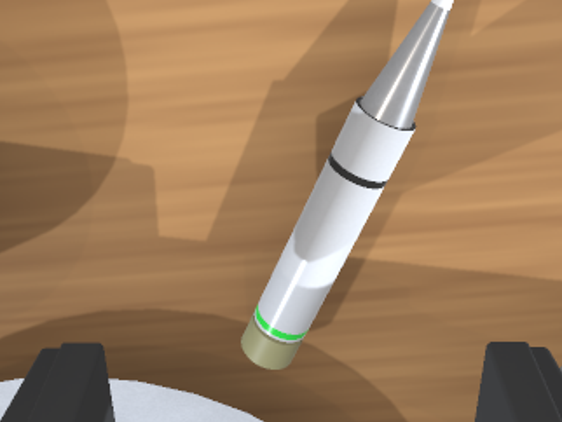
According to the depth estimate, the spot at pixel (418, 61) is one hundred thirty millimetres from the camera.
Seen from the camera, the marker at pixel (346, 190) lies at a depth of one hundred forty-two millimetres.
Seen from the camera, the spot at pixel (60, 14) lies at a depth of one hundred thirty-seven millimetres.
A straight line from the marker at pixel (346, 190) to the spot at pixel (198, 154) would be thirty-four millimetres long.
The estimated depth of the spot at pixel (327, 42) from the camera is one hundred thirty-nine millimetres.
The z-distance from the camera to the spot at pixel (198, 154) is one hundred fifty-two millimetres.
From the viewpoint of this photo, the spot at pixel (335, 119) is one hundred forty-seven millimetres away.
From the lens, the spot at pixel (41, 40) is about one hundred forty millimetres away.
